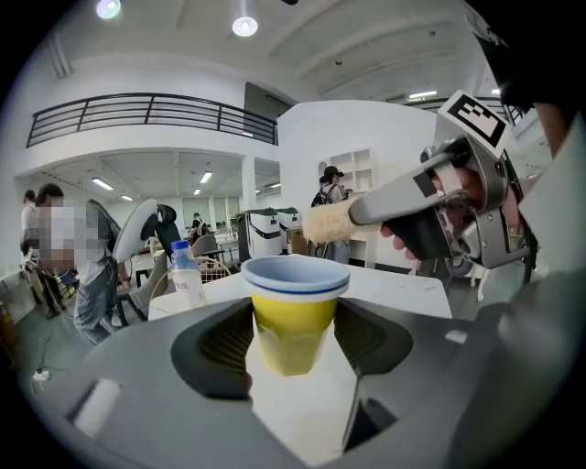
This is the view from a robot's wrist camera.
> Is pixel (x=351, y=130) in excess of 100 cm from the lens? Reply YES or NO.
YES.
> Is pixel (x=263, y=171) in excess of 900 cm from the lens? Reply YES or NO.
NO.
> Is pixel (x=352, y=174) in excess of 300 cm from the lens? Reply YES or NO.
NO.
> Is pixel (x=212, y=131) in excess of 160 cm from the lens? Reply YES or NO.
YES.
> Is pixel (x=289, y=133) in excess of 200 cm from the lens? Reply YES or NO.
YES.
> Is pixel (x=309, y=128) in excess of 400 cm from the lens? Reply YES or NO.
NO.
